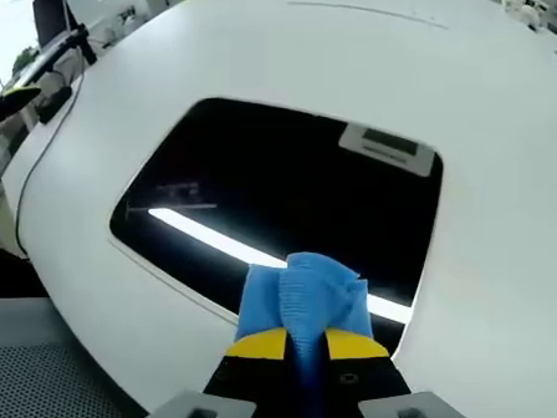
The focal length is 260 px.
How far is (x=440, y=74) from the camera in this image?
223 mm

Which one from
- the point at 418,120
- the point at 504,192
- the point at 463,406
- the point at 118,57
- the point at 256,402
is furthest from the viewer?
the point at 118,57

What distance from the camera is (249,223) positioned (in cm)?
16.3

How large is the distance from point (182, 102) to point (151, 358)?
9.60 inches

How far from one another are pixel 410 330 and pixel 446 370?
1.37 inches

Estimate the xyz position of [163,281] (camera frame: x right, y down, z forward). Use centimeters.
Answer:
(-7.7, 4.8, 15.8)

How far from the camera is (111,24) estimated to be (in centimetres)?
302.3

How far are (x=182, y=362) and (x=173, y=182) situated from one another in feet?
0.427

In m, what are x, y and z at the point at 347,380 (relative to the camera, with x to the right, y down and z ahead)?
(0.020, 0.052, 0.065)

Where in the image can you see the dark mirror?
[279, 202]

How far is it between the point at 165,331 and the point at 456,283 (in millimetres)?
181

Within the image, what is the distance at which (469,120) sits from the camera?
0.184 metres

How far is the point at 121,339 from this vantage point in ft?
0.463

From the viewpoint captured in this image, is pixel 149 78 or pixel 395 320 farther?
pixel 149 78

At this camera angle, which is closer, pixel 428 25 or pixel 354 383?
pixel 354 383

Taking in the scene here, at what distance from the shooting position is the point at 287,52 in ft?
0.900

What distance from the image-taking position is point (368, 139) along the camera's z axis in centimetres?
18.1

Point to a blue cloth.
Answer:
(303,295)

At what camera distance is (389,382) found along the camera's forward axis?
0.199ft

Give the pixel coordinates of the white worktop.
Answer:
[527, 195]
